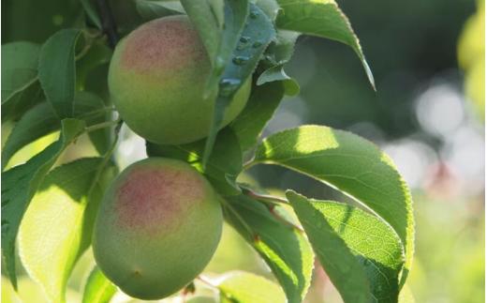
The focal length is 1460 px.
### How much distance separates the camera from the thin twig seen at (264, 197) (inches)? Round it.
17 inches

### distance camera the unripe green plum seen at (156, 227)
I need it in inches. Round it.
16 inches

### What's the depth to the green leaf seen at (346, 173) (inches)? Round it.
17 inches

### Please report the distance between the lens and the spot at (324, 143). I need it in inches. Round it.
17 inches

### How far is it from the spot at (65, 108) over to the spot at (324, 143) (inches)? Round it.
3 inches

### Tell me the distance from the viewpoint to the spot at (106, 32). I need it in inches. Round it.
18 inches

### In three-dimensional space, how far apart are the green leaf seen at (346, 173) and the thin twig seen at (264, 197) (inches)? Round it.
1 inch

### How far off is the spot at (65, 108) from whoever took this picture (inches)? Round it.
17 inches

